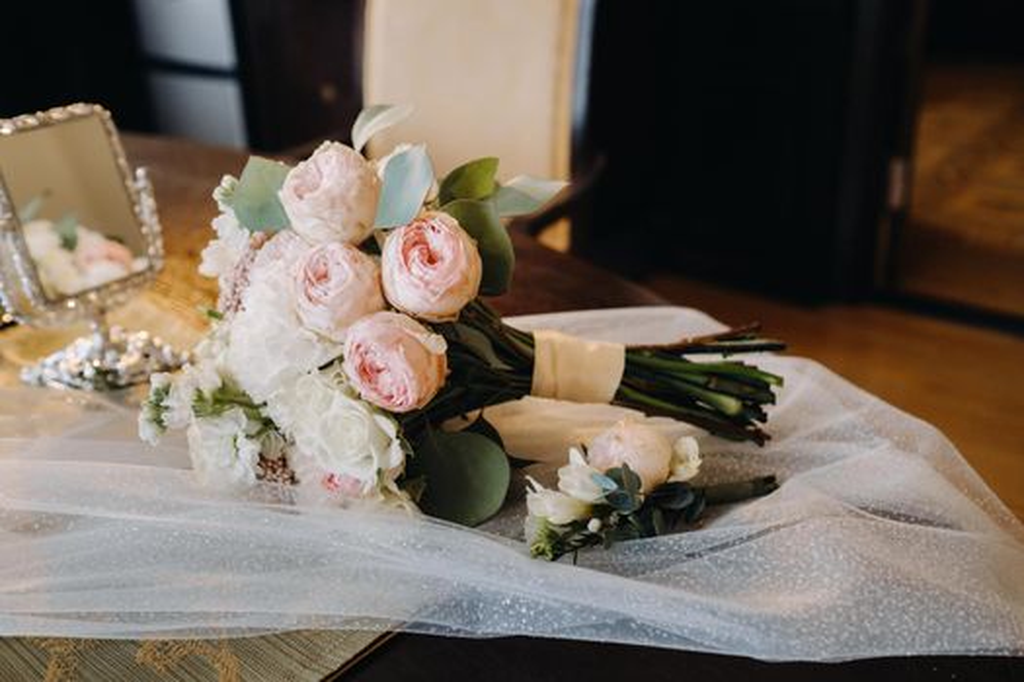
Q: will need to grip the pink rose at [432, 267], how wide is it
(a) 2.4 in
(b) 3.9 in
A: (a)
Q: which is larger the cream satin ribbon wrap or the bound stem bundle
(a) the cream satin ribbon wrap
(b) the bound stem bundle
A: (b)
Q: Which is farther out, the pink rose at [432, 267] or the bound stem bundle?
(a) the bound stem bundle
(b) the pink rose
A: (a)
